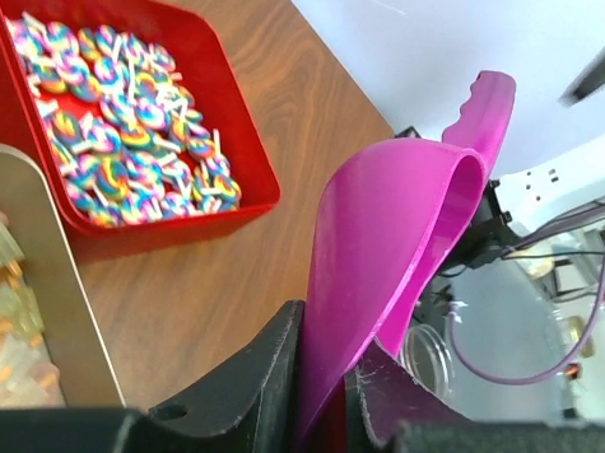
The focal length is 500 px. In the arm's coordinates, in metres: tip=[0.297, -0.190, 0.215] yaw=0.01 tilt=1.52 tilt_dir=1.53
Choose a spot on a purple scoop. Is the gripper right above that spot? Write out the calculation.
Purple scoop: at (395, 209)
Where the gripper would land: (33, 438)
Error right in the picture ≈ -0.013 m, after correcting for the viewing angle (in raw pixels, the point is right of the landing spot)
Error up in the picture ≈ 0.011 m
Picture right, in the arm's axes = (cos(yaw), sin(yaw)) = (cos(0.01), sin(0.01)) = (1.000, 0.010)
Picture up, in the arm's axes = (-sin(yaw), cos(yaw)) = (-0.010, 1.000)
Move = error right * picture right + error up * picture up = -0.013 * (1.000, 0.010) + 0.011 * (-0.010, 1.000) = (-0.013, 0.011) m
Goal = tip + move = (0.297, -0.190) + (-0.013, 0.011) = (0.284, -0.179) m
Length of the move = sqrt((-0.013)^2 + 0.011^2) = 0.017 m
Lined up (within 0.02 m)? 0.017 < 0.02, so yes
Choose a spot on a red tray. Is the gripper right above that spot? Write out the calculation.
Red tray: at (9, 120)
Where the gripper would land: (33, 438)
Error right in the picture ≈ -0.085 m
Error up in the picture ≈ 0.149 m
Picture right, in the arm's axes = (cos(yaw), sin(yaw)) = (cos(0.01), sin(0.01)) = (1.000, 0.010)
Picture up, in the arm's axes = (-sin(yaw), cos(yaw)) = (-0.010, 1.000)
Move = error right * picture right + error up * picture up = -0.085 * (1.000, 0.010) + 0.149 * (-0.010, 1.000) = (-0.086, 0.148) m
Goal = tip + move = (0.297, -0.190) + (-0.086, 0.148) = (0.211, -0.042) m
Length of the move = sqrt((-0.086)^2 + 0.148^2) = 0.171 m
Lined up (within 0.02 m)? 0.171 >= 0.02, so no
